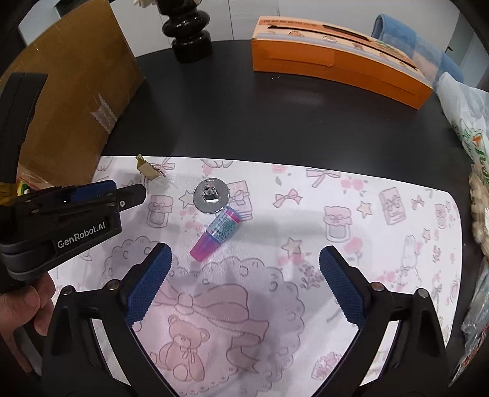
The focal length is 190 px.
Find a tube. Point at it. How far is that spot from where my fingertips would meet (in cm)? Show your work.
Where the fingertips would meet: at (246, 244), depth ≈ 12.9 cm
Tube: at (219, 232), depth ≈ 16.0 cm
Ahead = object depth − fingertip depth = 16.0 − 12.9 = 3.1 cm
Right of the fingertips ≈ -2.3 cm
Down from the fingertips ≈ -0.2 cm
Total distance = √(ahead² + right² + down²) = √(3.1² + (-2.3)² + (-0.2)²) = 3.9 cm
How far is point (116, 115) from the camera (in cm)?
24.3
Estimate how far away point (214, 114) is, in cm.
23.3
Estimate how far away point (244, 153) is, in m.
0.207
